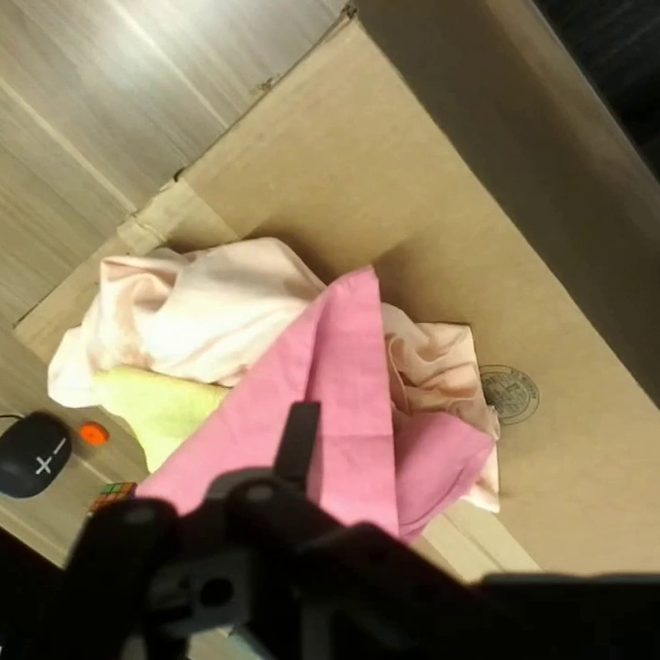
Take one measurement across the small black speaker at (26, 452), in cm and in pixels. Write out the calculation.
Actual size ≈ 9.6 cm
Edges: (3, 433), (56, 477)
Size in pixels = √((56 - 3)² + (477 - 433)²) = 69 px
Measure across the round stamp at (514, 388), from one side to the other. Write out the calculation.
Actual size ≈ 3.3 cm
Edges: (486, 398), (534, 382)
Size in pixels = √((534 - 486)² + (398 - 382)²) = 51 px
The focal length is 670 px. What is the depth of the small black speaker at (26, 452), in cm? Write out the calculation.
Depth = focal length × actual size / size in pixels = 670 × 9.6 / 69 = 93.2 cm
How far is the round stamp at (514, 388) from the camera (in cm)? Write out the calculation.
Depth = focal length × actual size / size in pixels = 670 × 3.3 / 51 = 43.4 cm
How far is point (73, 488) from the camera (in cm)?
110.8
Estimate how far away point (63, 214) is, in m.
0.772
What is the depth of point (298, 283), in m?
0.366
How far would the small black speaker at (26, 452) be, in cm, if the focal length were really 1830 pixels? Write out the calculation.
Depth = focal length × actual size / size in pixels = 1830 × 9.6 / 69 = 254.6 cm
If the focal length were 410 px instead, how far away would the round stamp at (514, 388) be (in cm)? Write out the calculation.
Depth = focal length × actual size / size in pixels = 410 × 3.3 / 51 = 26.5 cm
